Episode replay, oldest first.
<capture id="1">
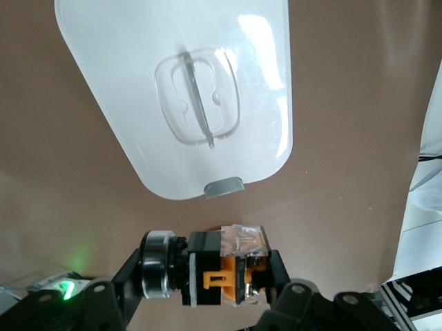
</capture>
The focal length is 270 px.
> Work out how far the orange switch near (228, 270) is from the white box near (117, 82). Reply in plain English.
Approximately 0.258 m.
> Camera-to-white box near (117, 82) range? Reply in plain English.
Close to 0.301 m.
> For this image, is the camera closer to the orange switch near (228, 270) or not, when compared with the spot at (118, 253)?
yes
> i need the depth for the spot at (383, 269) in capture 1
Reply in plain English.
Looks like 1.039 m.
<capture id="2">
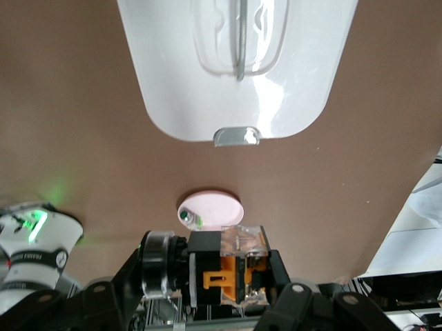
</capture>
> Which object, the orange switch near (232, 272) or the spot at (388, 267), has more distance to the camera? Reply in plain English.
That's the spot at (388, 267).
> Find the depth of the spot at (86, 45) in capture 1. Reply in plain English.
Somewhere near 0.273 m.
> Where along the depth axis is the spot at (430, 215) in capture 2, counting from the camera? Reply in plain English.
It's 0.810 m away.
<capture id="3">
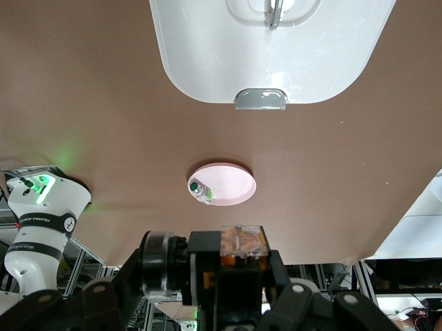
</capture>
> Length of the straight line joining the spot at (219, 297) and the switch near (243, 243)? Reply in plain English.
Looks like 0.029 m.
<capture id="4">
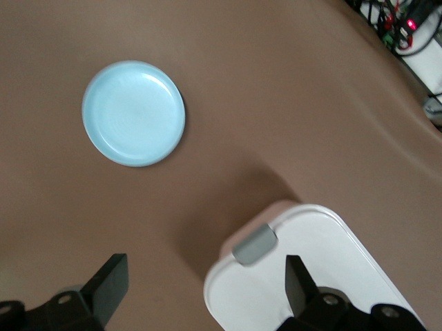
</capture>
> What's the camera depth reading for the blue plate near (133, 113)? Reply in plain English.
0.497 m, roughly.
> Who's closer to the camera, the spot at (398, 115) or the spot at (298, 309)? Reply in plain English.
The spot at (298, 309) is closest.
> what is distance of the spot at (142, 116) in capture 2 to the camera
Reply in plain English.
Roughly 0.522 m.
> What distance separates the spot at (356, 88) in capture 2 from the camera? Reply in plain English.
0.499 m, roughly.
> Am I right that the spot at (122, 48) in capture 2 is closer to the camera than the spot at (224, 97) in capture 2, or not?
no
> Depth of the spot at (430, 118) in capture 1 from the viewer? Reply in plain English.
I'd say 0.602 m.
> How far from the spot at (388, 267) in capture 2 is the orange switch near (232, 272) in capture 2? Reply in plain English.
Close to 1.244 m.
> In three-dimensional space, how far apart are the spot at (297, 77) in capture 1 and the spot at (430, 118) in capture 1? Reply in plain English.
Just about 0.356 m.
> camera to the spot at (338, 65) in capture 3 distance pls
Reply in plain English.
0.299 m, roughly.
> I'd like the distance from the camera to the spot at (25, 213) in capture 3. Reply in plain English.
Roughly 0.662 m.
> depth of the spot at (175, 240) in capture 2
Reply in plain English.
0.142 m, roughly.
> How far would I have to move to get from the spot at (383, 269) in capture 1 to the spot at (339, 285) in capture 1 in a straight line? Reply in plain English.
The distance is about 0.181 m.
